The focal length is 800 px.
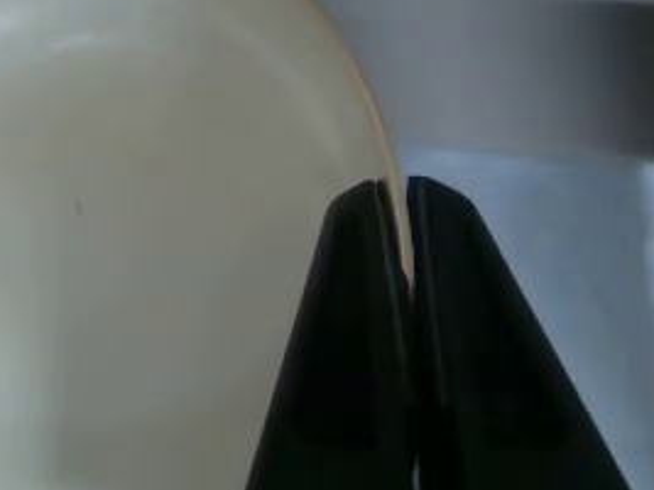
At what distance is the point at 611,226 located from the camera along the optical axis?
77.7 cm

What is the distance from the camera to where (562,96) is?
2.312ft

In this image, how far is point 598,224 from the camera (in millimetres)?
780

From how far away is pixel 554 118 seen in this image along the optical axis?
27.80 inches

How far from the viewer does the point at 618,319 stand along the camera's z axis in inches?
30.15

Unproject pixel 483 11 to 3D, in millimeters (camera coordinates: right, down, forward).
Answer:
(142, -213, 721)

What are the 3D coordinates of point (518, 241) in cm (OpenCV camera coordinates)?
(18.9, -0.4, 79.1)

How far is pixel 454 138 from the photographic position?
0.722 meters

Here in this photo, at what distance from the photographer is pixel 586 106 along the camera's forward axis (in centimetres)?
70.0

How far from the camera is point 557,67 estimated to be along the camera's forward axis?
70.6 cm

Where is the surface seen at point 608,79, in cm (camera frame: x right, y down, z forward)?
(24.7, -14.5, 69.6)

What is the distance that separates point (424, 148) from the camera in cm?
72.8
